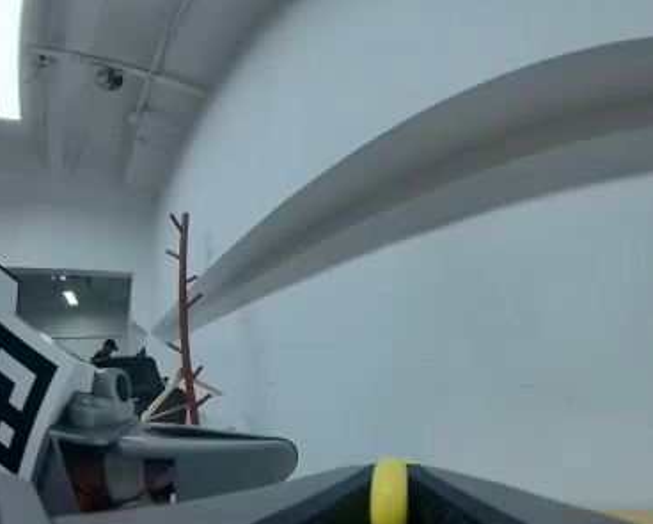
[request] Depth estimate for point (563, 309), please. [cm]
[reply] 33.0
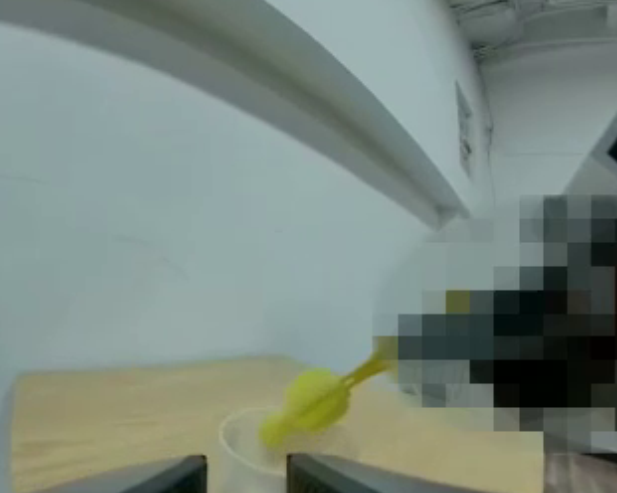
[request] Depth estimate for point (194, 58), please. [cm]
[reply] 57.7
